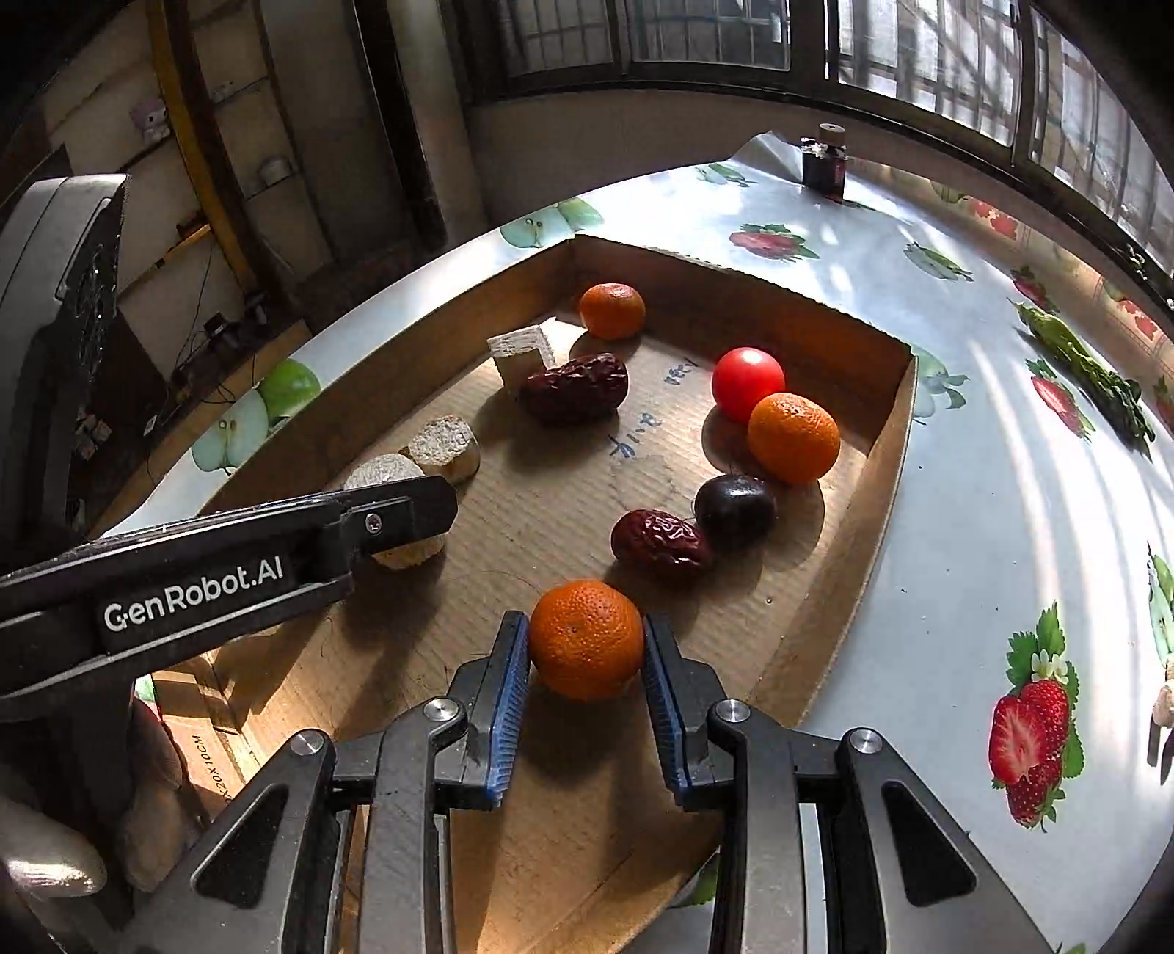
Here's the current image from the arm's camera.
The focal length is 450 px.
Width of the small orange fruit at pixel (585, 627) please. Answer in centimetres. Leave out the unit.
2.9
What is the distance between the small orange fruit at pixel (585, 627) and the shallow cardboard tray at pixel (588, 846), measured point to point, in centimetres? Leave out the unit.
6.4
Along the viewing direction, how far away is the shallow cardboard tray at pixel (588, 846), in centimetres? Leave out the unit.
9.8
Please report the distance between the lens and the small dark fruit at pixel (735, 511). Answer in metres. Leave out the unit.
0.134
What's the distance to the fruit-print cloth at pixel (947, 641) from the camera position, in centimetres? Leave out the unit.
11.5
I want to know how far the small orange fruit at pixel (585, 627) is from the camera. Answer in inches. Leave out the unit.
4.2
